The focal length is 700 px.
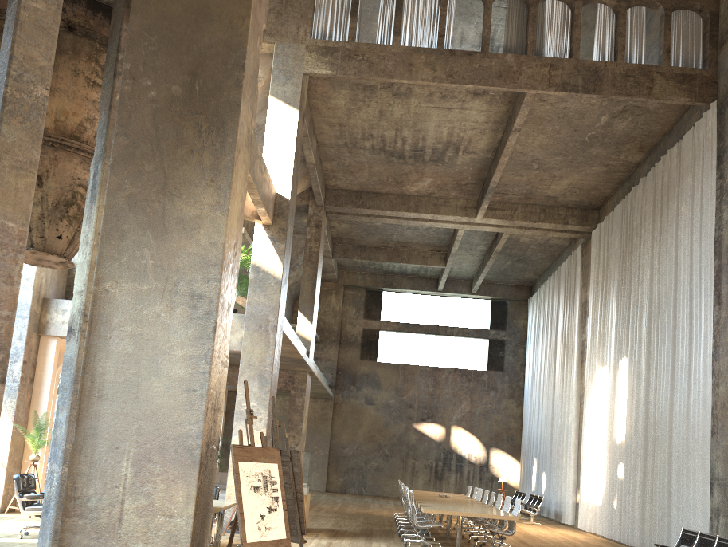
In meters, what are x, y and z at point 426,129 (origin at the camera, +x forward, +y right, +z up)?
(17.25, 1.49, 3.37)

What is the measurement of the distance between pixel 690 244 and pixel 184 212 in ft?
35.9

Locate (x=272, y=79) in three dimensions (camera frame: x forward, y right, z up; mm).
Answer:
(14195, -1755, 3695)

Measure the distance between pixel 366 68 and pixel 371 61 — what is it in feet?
0.57

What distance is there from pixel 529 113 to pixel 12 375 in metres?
11.9

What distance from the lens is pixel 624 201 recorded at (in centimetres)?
1829

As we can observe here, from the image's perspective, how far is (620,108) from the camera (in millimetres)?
15492

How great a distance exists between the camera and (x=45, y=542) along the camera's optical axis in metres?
6.60

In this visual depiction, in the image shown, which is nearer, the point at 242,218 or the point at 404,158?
the point at 242,218

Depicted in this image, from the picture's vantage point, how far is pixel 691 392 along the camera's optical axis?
508 inches

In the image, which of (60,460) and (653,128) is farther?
(653,128)

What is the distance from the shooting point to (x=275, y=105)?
14.1 meters

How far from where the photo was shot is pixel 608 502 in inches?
647

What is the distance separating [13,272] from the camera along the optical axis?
550 cm

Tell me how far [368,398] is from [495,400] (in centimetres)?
538

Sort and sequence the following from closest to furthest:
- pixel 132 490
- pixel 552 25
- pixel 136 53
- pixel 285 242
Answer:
pixel 132 490, pixel 136 53, pixel 285 242, pixel 552 25

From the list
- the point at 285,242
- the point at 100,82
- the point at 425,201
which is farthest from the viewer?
the point at 425,201

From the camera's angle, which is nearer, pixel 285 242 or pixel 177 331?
pixel 177 331

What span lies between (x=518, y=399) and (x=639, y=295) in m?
13.6

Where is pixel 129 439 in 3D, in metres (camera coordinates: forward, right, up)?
(5.72, -1.95, -1.38)

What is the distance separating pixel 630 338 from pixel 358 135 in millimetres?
8225

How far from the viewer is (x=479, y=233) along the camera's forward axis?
946 inches

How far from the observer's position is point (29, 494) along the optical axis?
951 cm
